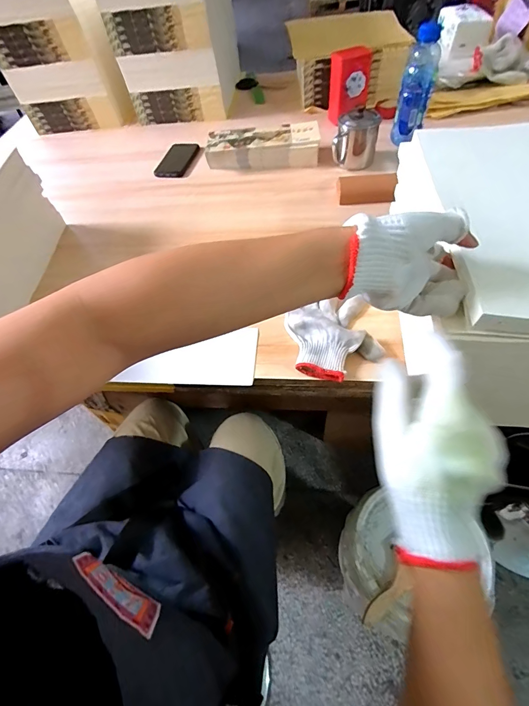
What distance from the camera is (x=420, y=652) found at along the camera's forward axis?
0.249 meters

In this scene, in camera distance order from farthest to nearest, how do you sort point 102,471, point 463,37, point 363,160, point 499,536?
1. point 499,536
2. point 463,37
3. point 363,160
4. point 102,471

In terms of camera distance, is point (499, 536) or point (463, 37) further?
point (499, 536)

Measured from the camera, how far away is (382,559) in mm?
651

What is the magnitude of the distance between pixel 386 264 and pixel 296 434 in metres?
1.063

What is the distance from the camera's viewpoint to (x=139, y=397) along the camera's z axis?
0.702m

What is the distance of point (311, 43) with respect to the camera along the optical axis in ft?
3.533

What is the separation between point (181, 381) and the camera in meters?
0.496

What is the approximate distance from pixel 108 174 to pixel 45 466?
3.470 ft

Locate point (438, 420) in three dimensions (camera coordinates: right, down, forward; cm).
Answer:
(12.1, 4.7, 23.7)

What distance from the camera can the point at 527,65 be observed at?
0.838m

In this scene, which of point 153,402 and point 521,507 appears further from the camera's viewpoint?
point 521,507

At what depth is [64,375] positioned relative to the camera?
0.217m

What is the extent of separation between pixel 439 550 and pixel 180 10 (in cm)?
110.4

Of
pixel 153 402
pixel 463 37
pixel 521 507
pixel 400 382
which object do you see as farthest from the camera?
pixel 521 507

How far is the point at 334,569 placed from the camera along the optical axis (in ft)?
3.353

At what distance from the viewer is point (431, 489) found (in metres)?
0.232

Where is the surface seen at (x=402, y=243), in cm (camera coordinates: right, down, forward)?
(11.0, -8.7, 27.1)

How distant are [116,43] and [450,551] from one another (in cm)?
119.4

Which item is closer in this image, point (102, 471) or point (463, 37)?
point (102, 471)

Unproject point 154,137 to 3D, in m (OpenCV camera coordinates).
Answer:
(-0.305, -0.595, 0.939)

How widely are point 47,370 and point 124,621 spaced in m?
0.189

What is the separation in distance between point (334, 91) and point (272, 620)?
3.704 feet
